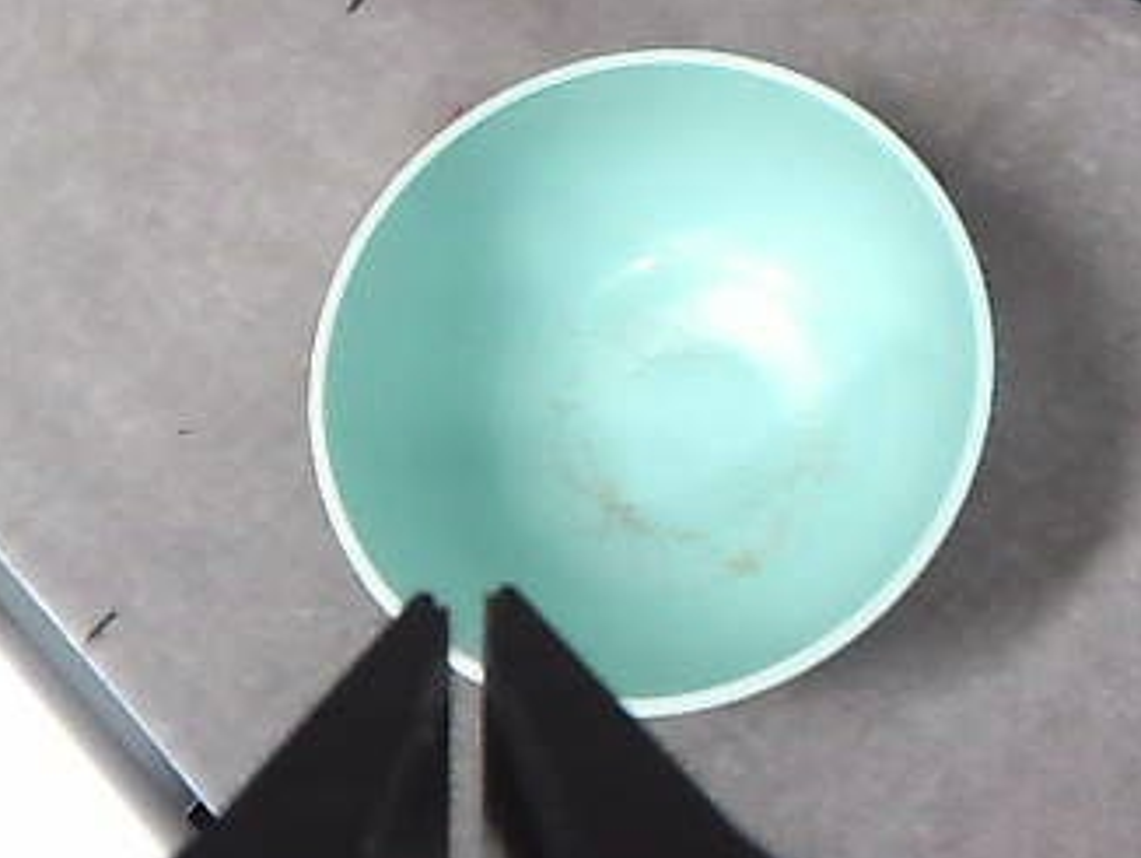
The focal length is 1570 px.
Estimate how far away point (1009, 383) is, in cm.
30.6
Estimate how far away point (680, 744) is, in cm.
30.3
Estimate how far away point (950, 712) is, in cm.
28.9
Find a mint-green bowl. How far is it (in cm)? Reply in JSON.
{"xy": [652, 348], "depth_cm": 32.8}
